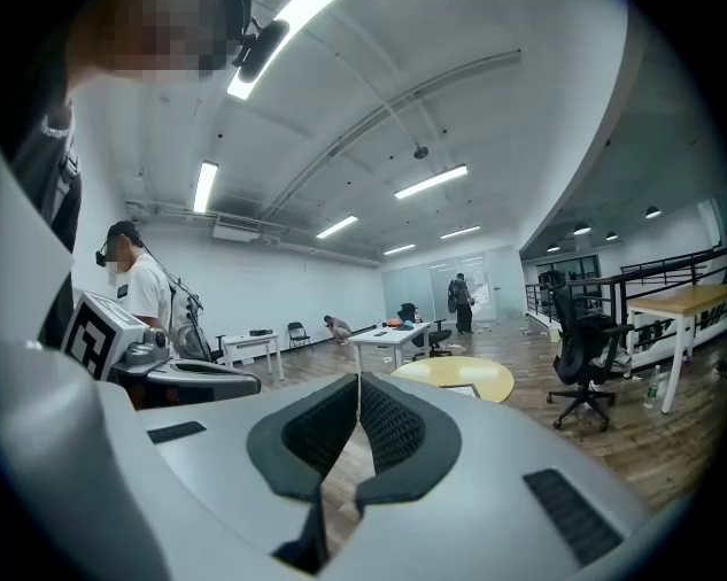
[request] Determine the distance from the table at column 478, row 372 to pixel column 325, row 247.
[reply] ~5.36 meters.
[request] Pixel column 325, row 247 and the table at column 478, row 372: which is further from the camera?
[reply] Pixel column 325, row 247.
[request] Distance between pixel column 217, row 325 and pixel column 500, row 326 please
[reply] ~7.02 meters.
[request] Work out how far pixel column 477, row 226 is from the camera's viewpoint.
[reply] ~4.52 meters.
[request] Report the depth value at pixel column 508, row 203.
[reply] ~4.39 meters.
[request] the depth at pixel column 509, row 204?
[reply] ~4.38 meters.
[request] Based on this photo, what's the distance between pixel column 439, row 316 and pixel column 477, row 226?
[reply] ~3.40 meters.
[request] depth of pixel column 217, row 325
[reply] ~3.10 meters.
